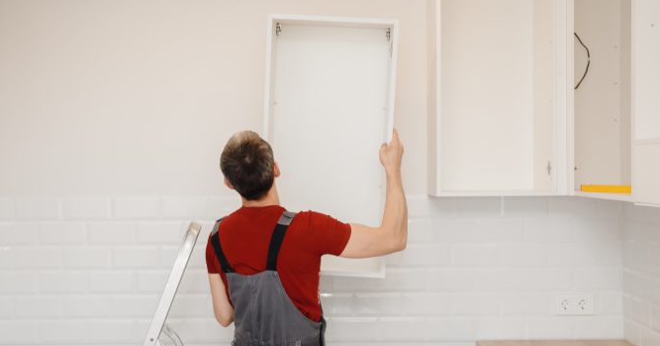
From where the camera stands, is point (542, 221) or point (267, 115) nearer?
point (267, 115)

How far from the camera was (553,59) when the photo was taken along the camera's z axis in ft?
6.65

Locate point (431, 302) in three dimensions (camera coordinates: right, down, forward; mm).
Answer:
(421, 535, 2251)

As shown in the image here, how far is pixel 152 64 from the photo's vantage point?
223 centimetres

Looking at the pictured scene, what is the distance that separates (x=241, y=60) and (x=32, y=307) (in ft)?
4.37

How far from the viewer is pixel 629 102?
82.3 inches

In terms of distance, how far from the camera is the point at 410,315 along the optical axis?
224 centimetres

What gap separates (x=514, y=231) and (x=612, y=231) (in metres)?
0.41

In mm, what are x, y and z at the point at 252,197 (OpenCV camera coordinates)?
(-229, 73, 1610)

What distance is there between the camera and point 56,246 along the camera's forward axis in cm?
223

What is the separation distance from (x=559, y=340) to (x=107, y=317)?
186 centimetres

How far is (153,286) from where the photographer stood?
2.22 m

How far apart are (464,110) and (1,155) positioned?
192 cm

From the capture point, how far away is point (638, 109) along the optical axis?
1558 mm

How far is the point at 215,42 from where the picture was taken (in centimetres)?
223

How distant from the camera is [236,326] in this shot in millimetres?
1674

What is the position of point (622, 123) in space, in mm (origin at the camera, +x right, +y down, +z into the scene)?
(1135, -192, 2119)

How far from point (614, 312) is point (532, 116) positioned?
87 centimetres

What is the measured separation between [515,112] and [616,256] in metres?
0.73
